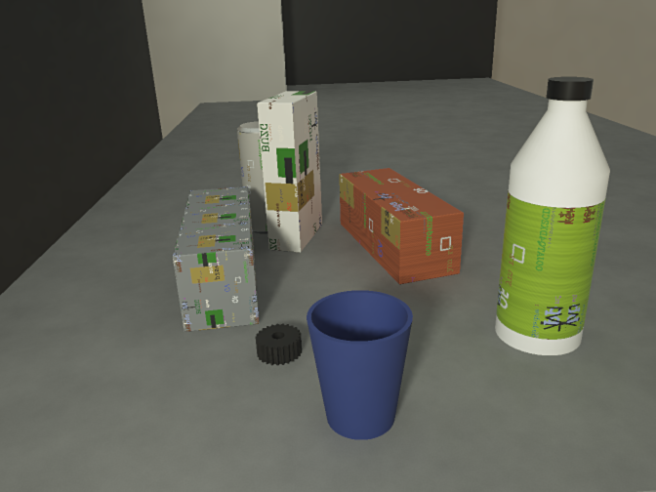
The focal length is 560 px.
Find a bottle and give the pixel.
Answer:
(553, 225)

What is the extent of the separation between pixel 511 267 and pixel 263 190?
343mm

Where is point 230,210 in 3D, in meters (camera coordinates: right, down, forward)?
(-0.099, -0.036, 0.570)

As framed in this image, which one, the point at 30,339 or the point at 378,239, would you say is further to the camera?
the point at 378,239

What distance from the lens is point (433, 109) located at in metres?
1.515

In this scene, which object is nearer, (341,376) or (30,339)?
(341,376)

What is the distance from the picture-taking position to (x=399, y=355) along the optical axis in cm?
34.2

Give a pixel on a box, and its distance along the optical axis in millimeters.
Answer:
[216,261], 474 millimeters

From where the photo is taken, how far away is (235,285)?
485 millimetres

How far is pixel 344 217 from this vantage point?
2.330 ft

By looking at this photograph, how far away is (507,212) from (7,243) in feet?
2.453

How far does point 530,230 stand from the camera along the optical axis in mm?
413

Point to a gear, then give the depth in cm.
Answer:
(278,344), 44.3 cm

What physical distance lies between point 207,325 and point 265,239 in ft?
0.695

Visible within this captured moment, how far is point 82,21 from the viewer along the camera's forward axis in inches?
46.64

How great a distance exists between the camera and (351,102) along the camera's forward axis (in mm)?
1671

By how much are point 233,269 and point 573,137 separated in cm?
28.6

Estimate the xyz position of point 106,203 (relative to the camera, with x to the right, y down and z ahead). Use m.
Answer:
(-0.335, -0.064, 0.846)

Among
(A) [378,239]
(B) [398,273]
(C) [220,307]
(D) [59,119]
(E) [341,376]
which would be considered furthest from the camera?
(D) [59,119]

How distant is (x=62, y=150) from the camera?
1056mm
